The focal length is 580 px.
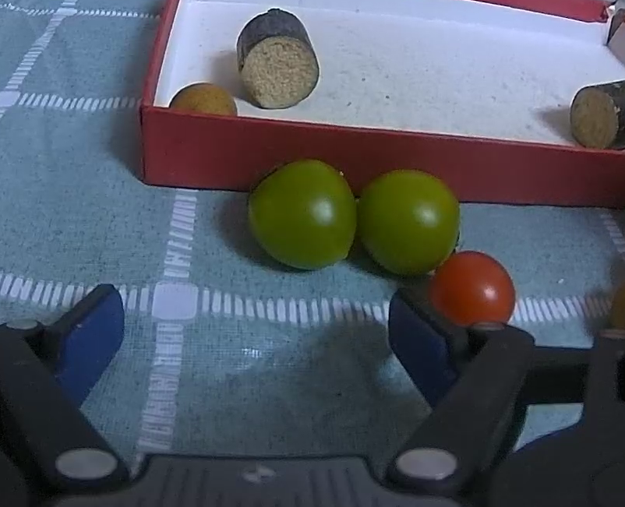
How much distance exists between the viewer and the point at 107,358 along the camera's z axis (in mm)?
130

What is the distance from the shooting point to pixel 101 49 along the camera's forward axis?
0.27 metres

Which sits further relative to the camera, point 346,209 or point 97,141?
point 97,141

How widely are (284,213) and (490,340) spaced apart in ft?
0.28

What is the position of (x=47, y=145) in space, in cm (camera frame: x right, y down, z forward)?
(-10.4, -4.1, 21.0)

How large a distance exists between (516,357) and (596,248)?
15.0 centimetres

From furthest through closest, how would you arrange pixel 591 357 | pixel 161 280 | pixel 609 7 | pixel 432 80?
pixel 609 7, pixel 432 80, pixel 161 280, pixel 591 357

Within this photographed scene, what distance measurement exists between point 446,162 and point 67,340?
0.479ft

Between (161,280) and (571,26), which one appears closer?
(161,280)

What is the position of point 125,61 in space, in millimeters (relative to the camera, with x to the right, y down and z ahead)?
(-92, -93, 263)

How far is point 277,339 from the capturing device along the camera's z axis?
0.545 feet

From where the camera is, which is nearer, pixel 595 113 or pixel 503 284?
pixel 503 284

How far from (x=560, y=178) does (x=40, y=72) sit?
0.24 m

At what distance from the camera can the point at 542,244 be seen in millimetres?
216

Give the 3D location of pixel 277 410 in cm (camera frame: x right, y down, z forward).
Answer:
(-0.9, 4.2, 14.9)

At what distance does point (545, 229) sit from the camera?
0.730 feet

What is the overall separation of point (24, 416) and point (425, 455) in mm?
53

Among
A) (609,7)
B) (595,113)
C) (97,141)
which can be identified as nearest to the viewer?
(97,141)

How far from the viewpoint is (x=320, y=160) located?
19.7 centimetres

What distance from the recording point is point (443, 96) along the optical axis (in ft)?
0.92

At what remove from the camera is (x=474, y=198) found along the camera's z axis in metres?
0.22

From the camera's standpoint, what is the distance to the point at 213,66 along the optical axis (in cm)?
26.9

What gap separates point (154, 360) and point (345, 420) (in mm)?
53
